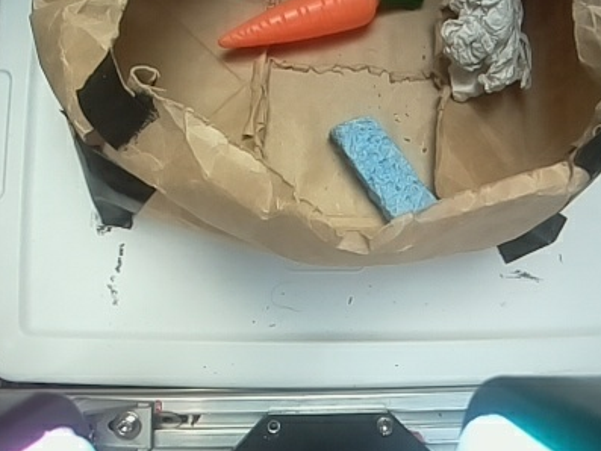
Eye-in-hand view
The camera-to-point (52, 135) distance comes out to 29.0 centimeters.
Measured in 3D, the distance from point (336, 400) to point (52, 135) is 22.8 centimeters.
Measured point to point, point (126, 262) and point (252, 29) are 15.1 centimeters apart.
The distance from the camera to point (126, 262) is 28.1 centimeters.
